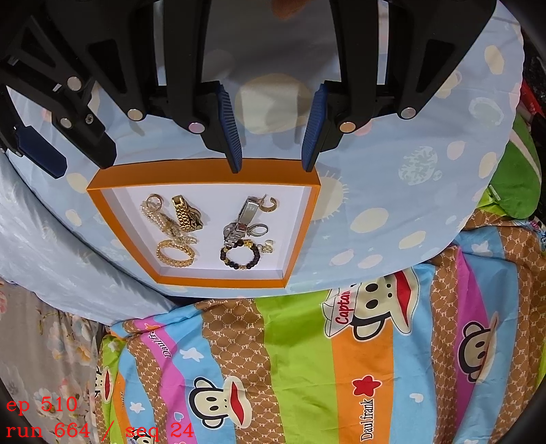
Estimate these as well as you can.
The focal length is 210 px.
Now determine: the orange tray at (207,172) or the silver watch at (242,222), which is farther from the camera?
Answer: silver watch
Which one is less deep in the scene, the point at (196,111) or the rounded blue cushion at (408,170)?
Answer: point at (196,111)
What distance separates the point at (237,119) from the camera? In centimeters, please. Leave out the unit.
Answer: 13.6
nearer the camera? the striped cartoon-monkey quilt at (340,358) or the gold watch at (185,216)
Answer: gold watch
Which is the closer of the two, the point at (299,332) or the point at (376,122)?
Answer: point at (376,122)
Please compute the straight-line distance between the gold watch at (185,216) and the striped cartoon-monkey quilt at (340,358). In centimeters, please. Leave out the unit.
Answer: 40.5
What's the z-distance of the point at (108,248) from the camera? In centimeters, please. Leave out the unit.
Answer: 26.0
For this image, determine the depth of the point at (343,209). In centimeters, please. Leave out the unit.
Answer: 21.7
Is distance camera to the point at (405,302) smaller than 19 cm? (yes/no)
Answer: No
